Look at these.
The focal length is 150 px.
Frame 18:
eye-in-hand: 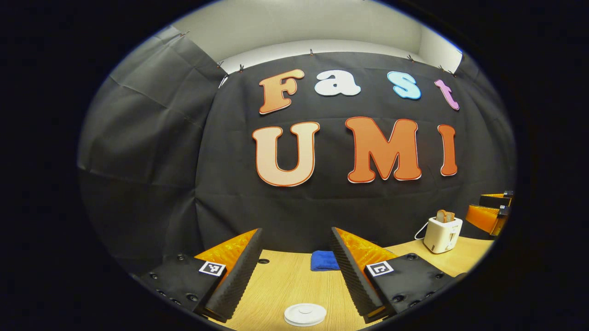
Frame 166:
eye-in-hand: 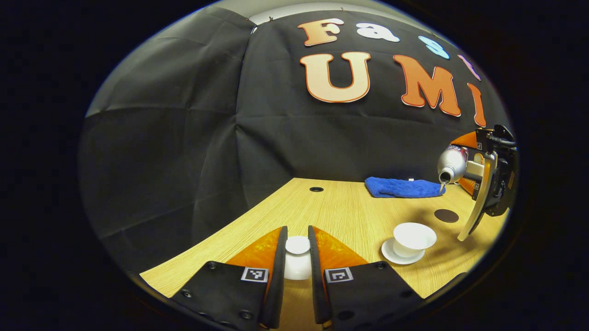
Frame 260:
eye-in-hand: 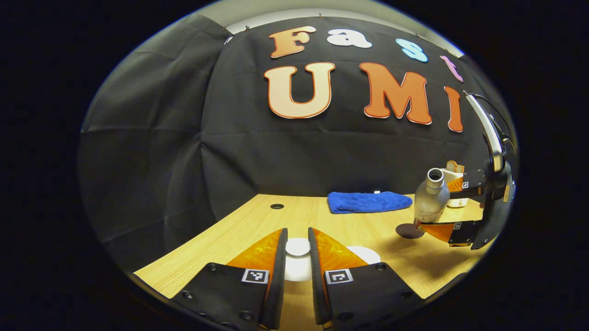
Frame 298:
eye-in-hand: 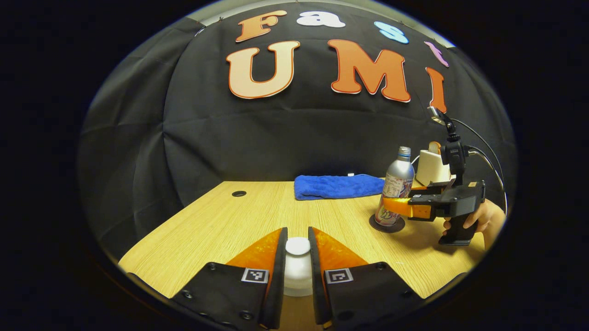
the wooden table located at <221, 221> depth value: 32.6 cm
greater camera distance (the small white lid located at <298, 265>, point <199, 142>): Point <199, 142>
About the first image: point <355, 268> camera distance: 6.6 cm
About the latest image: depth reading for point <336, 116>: 51.1 cm
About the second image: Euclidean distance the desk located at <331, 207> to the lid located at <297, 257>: 33.4 cm
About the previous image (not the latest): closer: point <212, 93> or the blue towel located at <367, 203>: The blue towel located at <367, 203>
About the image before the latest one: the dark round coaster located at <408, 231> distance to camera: 27.8 cm
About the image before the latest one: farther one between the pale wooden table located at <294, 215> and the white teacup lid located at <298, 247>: The pale wooden table
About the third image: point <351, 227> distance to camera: 37.0 cm
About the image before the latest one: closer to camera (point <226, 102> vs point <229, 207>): Point <226, 102>
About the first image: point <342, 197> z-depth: 58.7 cm
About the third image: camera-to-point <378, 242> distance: 27.1 cm
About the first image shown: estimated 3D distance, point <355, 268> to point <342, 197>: 55.0 cm
